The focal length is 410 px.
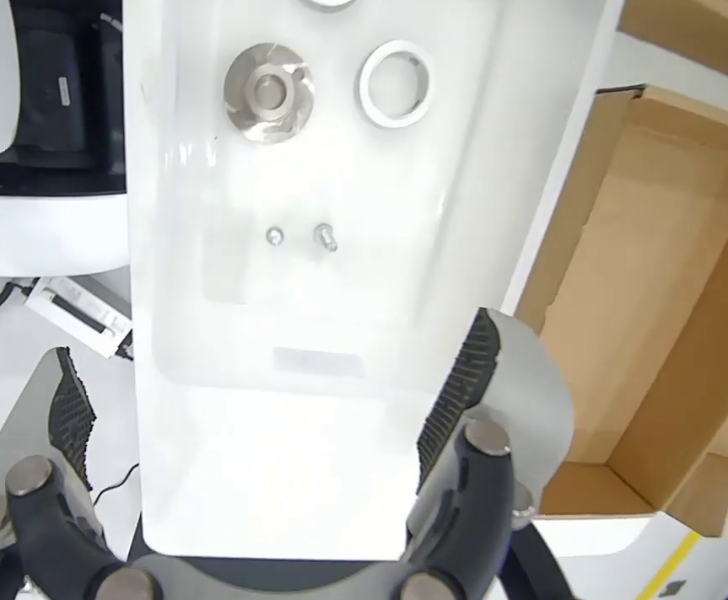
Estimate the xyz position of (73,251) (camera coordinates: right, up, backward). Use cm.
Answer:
(-46.9, 8.0, -58.0)

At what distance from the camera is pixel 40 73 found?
1.790 ft

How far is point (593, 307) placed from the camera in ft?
1.241

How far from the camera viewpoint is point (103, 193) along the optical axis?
0.572 meters

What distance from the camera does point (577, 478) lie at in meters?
0.420

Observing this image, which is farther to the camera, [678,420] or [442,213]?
[678,420]

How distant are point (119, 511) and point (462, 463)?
59.57 inches

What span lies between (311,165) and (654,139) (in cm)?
25.2

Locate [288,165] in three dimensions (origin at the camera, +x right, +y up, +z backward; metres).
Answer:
(-0.053, 0.090, -0.275)

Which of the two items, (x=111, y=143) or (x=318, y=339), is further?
(x=111, y=143)

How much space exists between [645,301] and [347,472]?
30.9cm

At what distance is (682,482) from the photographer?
392mm

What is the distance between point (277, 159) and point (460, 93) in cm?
12.8

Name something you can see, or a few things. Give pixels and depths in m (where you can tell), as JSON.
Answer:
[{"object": "tiny nut", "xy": [274, 236], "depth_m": 0.286}, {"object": "shallow white tray", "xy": [302, 445], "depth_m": 0.368}, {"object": "small metal impeller", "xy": [268, 93], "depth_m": 0.239}, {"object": "short bolt", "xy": [326, 236], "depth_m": 0.296}, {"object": "metal ring", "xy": [395, 83]}]

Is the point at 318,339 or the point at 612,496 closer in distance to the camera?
the point at 318,339

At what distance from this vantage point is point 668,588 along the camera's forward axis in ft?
6.672

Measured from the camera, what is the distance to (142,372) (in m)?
0.304

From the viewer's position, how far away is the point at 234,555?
39.8 cm
